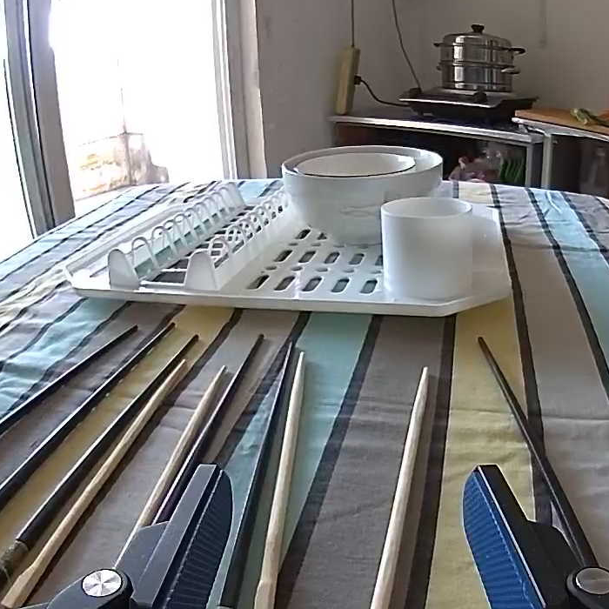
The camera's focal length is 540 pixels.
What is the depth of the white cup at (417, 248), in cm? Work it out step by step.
Physical size ≈ 6.3 cm
Edges: (384, 248), (471, 248)
Size in pixels = 471 - 384 = 87 px
Depth = focal length × physical size / size in pixels = 540 × 6.3 / 87 = 39.1 cm
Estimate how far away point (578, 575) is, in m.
0.076
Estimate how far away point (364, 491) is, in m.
0.239
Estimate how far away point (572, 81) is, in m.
1.537
